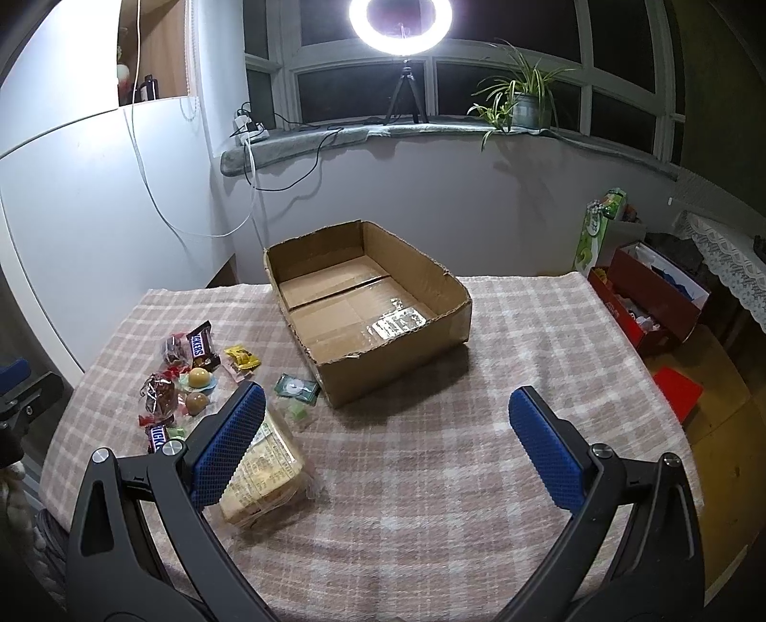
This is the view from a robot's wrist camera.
The box at 368,307: how wide in millimetres? No need to be exact.
Answer: The box at 368,307: about 188 mm.
Where along the depth axis is the box at 368,307, counting from the camera in millimetres? No need to be exact.
Answer: It's 369 mm away.
Need depth of the potted plant at 517,100 from the camera. Answer in millimetres. No need to be exact.
Answer: I'd estimate 548 mm.
Measure the straight-line distance from the potted plant at 517,100 to the box at 368,307. Answer in millimetres. No need to be exact.
Answer: Around 638 mm.
